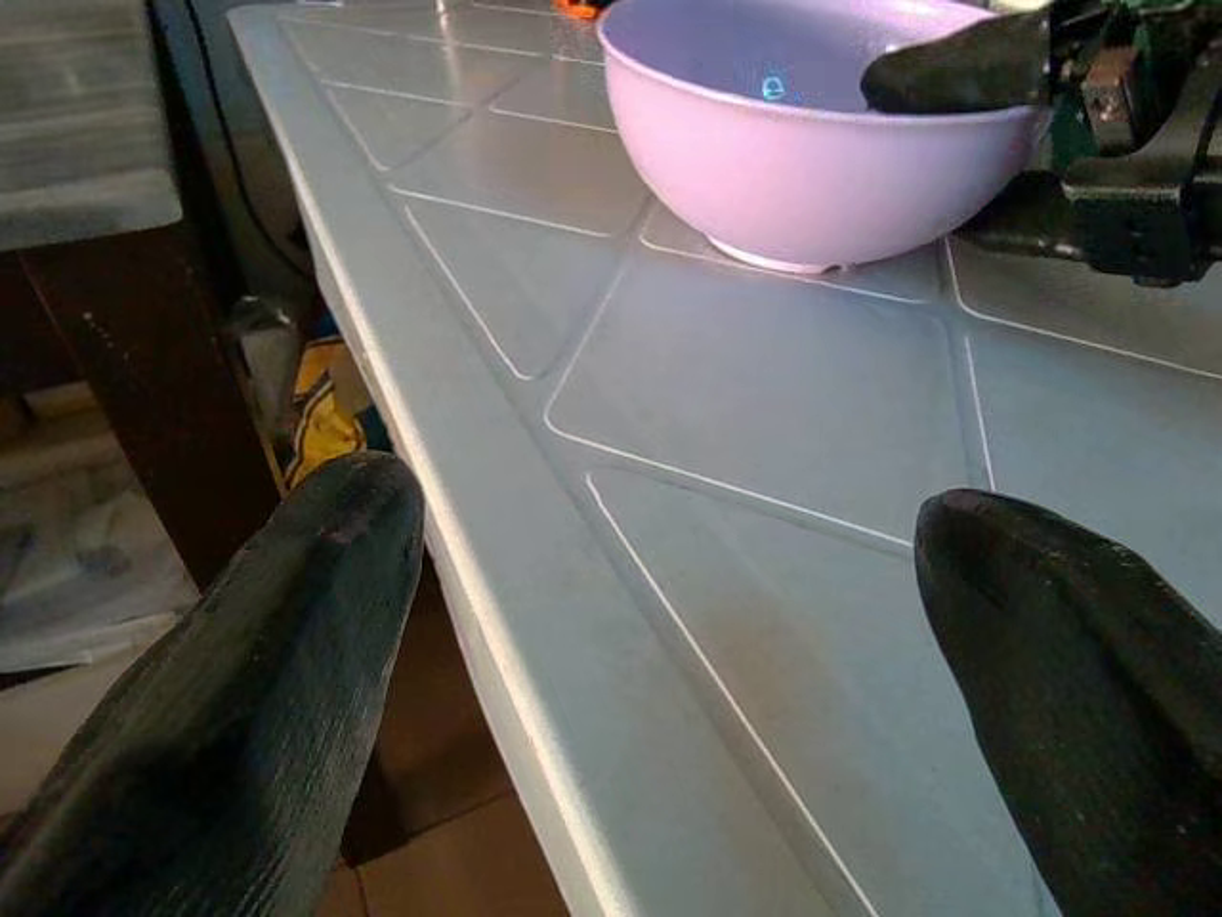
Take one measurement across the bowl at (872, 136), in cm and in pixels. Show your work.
Real size ≈ 12.1 cm
Edge pixels: (621, 136), (1037, 136)
Size in the image = 1037 - 621 = 416 px
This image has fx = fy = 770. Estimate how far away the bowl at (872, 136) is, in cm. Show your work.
Depth = focal length * real size / size in the image = 770 * 12.1 / 416 = 22.4 cm
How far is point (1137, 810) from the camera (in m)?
0.061
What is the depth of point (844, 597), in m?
0.154
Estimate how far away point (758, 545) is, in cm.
16.5
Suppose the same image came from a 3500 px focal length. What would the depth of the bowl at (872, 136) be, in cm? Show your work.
Depth = focal length * real size / size in the image = 3500 * 12.1 / 416 = 101.8 cm
